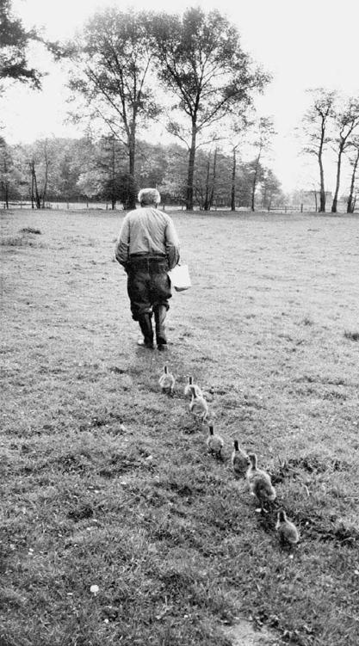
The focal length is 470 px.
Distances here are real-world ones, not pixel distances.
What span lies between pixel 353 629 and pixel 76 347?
286 inches

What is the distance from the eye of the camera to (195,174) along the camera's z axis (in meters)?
68.0

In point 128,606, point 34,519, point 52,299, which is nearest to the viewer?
point 128,606

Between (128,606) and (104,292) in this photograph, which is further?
(104,292)

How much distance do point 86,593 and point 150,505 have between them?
1.24 metres

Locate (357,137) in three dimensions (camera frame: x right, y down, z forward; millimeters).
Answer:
(23009, -24010, 60656)

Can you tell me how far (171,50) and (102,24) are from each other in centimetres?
723

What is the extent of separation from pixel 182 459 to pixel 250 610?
2.18 metres

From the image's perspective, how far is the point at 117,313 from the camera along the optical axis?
12812mm

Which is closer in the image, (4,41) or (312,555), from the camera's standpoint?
(312,555)

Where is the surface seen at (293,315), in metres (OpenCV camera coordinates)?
(3.32, -0.23, 13.73)

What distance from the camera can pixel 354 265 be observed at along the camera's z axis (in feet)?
75.6

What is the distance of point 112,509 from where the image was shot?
4.86m

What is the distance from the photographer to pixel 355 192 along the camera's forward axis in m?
70.8

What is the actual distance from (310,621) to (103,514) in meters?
2.14

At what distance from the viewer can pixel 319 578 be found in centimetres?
407

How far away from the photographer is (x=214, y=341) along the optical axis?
10.9 metres

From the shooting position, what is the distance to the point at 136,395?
7.57 m

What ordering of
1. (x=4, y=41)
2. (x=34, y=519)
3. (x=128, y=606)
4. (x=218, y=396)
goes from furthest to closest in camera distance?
(x=4, y=41) → (x=218, y=396) → (x=34, y=519) → (x=128, y=606)

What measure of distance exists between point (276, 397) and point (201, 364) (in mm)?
1897

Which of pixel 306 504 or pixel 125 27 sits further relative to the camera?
pixel 125 27

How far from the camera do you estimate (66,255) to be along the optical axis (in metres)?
21.1

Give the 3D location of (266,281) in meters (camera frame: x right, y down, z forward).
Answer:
(3.51, -1.67, 18.97)
